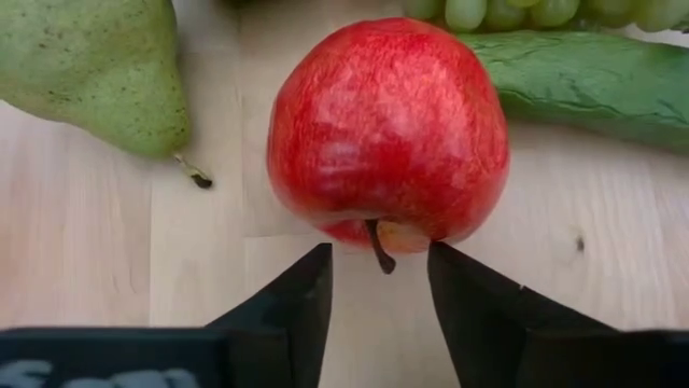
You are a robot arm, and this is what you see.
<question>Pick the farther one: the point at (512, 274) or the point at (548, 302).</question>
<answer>The point at (512, 274)</answer>
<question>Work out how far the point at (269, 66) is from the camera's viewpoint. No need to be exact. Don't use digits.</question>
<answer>One hundred seventy-six millimetres</answer>
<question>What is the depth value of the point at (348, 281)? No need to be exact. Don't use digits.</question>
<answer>One hundred fifty-seven millimetres</answer>
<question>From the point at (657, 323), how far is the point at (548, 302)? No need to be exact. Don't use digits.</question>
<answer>One hundred twenty-five millimetres</answer>
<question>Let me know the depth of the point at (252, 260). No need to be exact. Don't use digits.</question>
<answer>One hundred sixty-two millimetres</answer>
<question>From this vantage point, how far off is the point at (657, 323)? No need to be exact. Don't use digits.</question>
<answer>One hundred forty-five millimetres</answer>
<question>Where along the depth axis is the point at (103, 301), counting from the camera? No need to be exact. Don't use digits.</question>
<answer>One hundred sixty-five millimetres</answer>
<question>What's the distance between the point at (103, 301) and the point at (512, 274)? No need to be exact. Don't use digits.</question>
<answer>One hundred ninety-one millimetres</answer>
